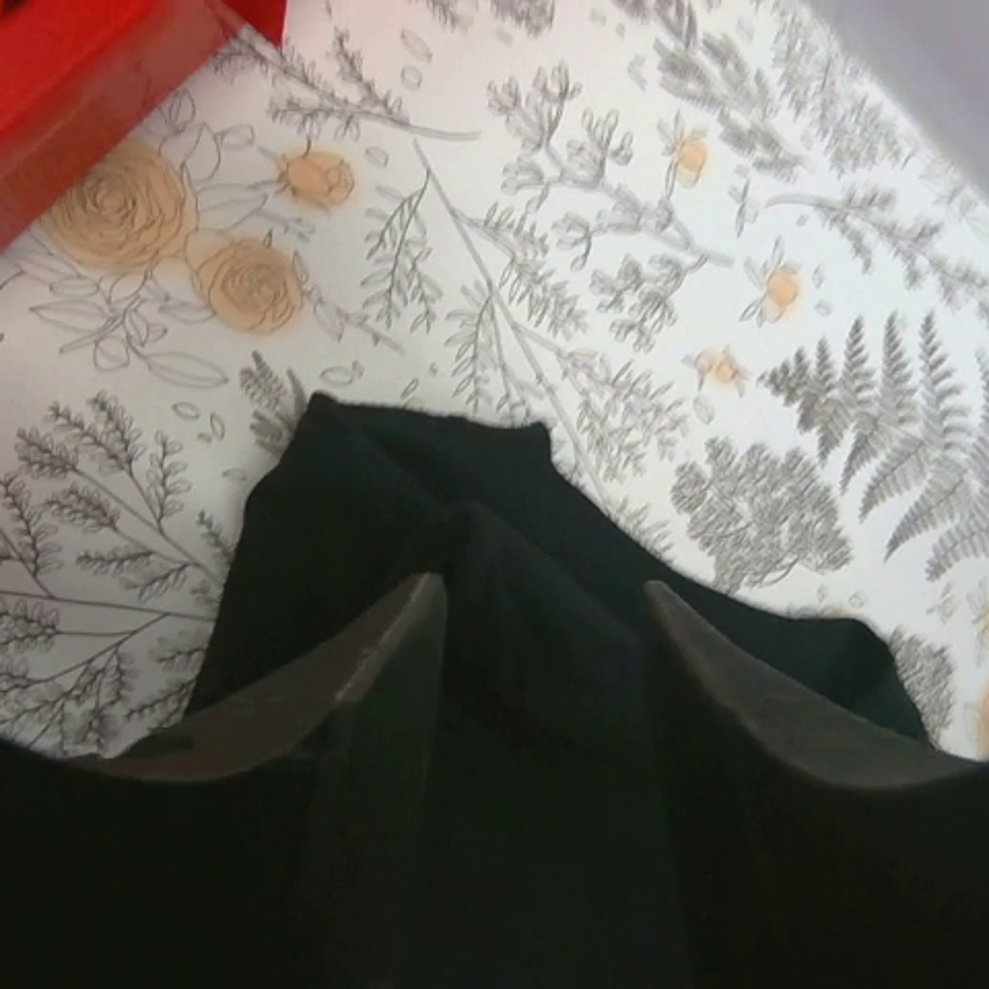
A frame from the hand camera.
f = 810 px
Operator: distance gripper fingertips→the black cloth at (551, 880), in inches? Just the number.
Robot: 4.8
